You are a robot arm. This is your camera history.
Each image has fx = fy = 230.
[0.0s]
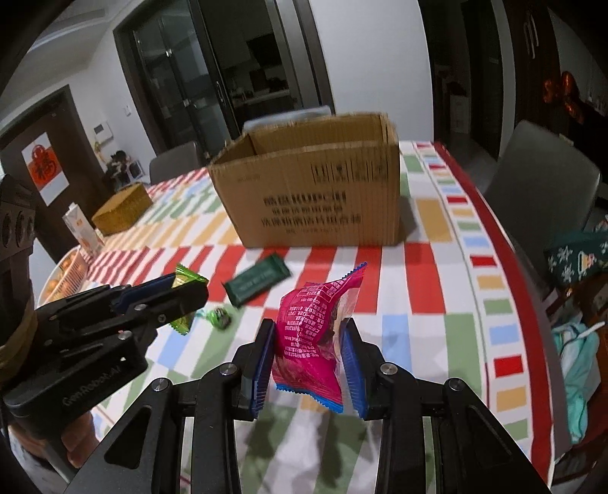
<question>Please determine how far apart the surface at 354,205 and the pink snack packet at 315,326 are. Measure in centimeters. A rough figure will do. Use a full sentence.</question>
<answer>As the crow flies, the surface at 354,205 to the pink snack packet at 315,326 is 19cm.</answer>
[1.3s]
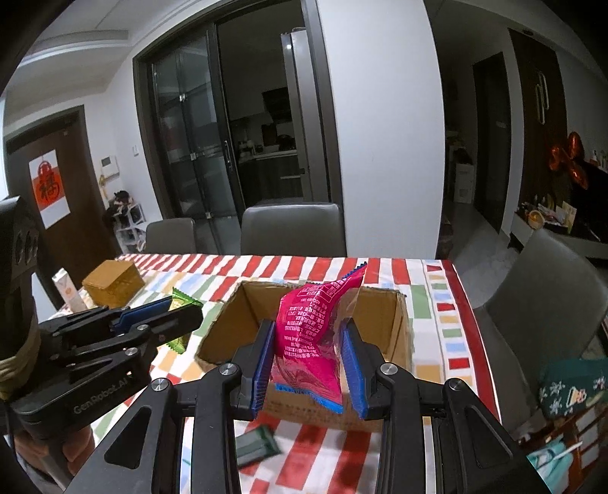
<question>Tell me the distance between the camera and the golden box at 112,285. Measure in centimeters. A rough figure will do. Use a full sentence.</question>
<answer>The image puts the golden box at 112,285 at a depth of 52cm.</answer>
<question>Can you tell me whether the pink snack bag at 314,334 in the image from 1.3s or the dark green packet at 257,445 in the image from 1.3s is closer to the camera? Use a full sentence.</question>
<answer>Of the dark green packet at 257,445 in the image from 1.3s and the pink snack bag at 314,334 in the image from 1.3s, the one nearer the lens is the pink snack bag.</answer>
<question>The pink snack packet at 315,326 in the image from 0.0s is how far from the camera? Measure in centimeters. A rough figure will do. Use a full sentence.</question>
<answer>Judging by eye, the pink snack packet at 315,326 in the image from 0.0s is 11cm from the camera.</answer>
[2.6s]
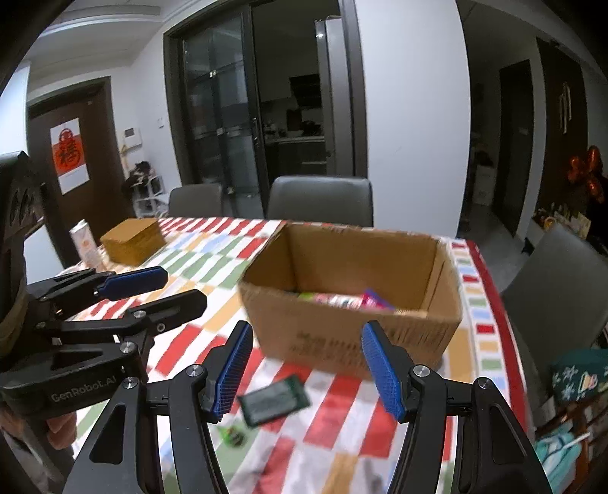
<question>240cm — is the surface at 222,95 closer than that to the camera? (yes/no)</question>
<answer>yes</answer>
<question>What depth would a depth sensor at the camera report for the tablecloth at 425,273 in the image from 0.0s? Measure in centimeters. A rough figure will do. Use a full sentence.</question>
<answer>The distance from the camera to the tablecloth at 425,273 in the image from 0.0s comes out to 26cm.</answer>
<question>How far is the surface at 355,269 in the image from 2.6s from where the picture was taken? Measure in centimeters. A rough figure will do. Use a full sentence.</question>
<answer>The depth of the surface at 355,269 in the image from 2.6s is 35cm.</answer>
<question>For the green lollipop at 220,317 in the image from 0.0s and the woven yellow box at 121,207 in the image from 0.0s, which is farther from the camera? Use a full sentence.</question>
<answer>Between the green lollipop at 220,317 in the image from 0.0s and the woven yellow box at 121,207 in the image from 0.0s, the more distant from the lens is the woven yellow box.</answer>
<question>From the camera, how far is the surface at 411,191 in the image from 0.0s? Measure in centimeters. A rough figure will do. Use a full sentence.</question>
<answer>From where the picture was taken, the surface at 411,191 in the image from 0.0s is about 39cm away.</answer>
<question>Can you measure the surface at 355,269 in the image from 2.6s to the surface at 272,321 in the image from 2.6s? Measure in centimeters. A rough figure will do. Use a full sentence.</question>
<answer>The estimated distance from the surface at 272,321 in the image from 2.6s to the surface at 355,269 in the image from 2.6s is 16cm.</answer>
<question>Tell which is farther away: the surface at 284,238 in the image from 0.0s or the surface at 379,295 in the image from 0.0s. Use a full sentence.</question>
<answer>Of the surface at 284,238 in the image from 0.0s and the surface at 379,295 in the image from 0.0s, the more distant from the viewpoint is the surface at 284,238 in the image from 0.0s.</answer>
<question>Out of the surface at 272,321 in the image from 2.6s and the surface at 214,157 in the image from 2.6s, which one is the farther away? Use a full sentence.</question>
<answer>Of the two, the surface at 272,321 in the image from 2.6s and the surface at 214,157 in the image from 2.6s, the farther is the surface at 214,157 in the image from 2.6s.</answer>
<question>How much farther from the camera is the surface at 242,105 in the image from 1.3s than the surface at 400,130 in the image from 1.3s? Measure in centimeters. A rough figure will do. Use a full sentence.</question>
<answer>Along the optical axis, the surface at 242,105 in the image from 1.3s lies beyond the surface at 400,130 in the image from 1.3s by 192cm.</answer>
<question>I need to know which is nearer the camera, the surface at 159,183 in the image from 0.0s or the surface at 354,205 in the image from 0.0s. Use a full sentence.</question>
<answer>When the surface at 159,183 in the image from 0.0s and the surface at 354,205 in the image from 0.0s are compared by distance to the camera, the closer is the surface at 354,205 in the image from 0.0s.</answer>
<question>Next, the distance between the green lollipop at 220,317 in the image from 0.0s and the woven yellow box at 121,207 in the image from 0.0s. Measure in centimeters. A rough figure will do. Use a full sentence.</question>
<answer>The distance separating the green lollipop at 220,317 in the image from 0.0s and the woven yellow box at 121,207 in the image from 0.0s is roughly 61cm.</answer>
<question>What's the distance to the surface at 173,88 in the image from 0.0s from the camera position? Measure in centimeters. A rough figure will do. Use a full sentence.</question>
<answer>The surface at 173,88 in the image from 0.0s lies at roughly 123cm from the camera.</answer>
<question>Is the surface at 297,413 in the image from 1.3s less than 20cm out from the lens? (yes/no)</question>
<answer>no</answer>
